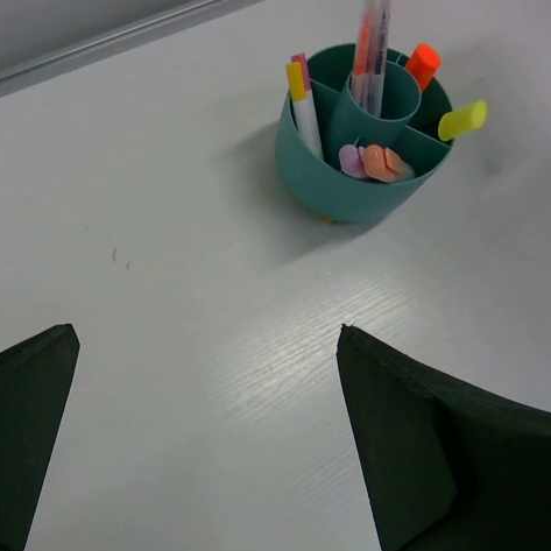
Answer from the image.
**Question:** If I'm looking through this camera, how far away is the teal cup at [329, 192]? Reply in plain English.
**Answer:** From the viewpoint of this photo, the teal cup at [329, 192] is 398mm away.

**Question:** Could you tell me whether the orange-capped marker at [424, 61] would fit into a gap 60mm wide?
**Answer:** Yes

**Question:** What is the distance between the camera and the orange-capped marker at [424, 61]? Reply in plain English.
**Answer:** The z-distance from the camera to the orange-capped marker at [424, 61] is 366mm.

